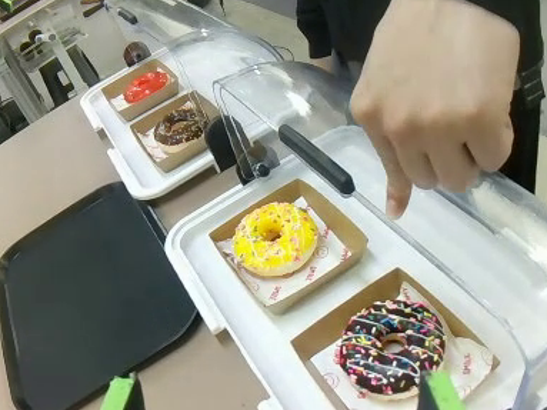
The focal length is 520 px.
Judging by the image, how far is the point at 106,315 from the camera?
59.3 cm

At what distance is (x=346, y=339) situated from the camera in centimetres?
43.4

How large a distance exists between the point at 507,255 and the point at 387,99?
0.134 m

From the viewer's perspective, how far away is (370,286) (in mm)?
473

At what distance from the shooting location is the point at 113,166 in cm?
82.1

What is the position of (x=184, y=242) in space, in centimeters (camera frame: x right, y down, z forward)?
(-10.7, 4.5, 61.5)

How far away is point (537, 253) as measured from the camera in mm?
303

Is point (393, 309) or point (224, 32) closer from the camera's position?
point (393, 309)

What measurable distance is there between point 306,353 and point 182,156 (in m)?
0.394

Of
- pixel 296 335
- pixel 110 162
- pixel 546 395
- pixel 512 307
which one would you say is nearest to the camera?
pixel 512 307

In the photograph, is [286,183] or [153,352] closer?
[153,352]

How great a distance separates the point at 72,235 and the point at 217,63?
13.40 inches

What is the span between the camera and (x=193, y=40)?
63.8 centimetres

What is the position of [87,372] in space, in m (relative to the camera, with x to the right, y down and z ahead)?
(-0.211, 0.189, 0.537)

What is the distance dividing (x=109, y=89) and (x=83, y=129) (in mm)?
109

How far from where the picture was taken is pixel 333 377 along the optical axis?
44.4cm

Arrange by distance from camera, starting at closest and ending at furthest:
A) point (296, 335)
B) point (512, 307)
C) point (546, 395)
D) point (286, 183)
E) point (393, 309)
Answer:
point (512, 307)
point (546, 395)
point (393, 309)
point (296, 335)
point (286, 183)

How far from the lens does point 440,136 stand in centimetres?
25.5

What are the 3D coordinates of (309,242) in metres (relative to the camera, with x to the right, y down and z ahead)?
(0.038, 0.039, 0.539)

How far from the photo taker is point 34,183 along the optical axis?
870 millimetres

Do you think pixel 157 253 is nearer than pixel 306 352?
No

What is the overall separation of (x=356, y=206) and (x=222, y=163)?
0.219m

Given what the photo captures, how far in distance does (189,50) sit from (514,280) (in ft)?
1.581
